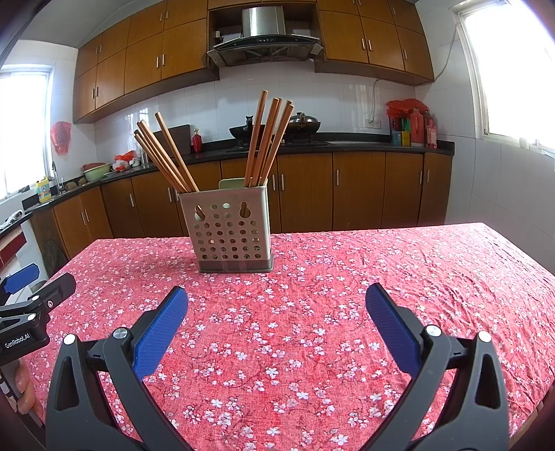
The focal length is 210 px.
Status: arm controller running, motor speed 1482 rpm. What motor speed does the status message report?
The reported motor speed is 1482 rpm.
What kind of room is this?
A kitchen
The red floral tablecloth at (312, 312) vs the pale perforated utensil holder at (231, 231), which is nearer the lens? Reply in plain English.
Looking at the red floral tablecloth at (312, 312) and the pale perforated utensil holder at (231, 231), what sits nearer the lens is the red floral tablecloth.
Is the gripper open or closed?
The gripper is open.
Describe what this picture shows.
A pale perforated holder with brown sticks in it stands on a red patterned surface in a kitchen with wooden cabinets, with blue-padded gripper jaws in the foreground.
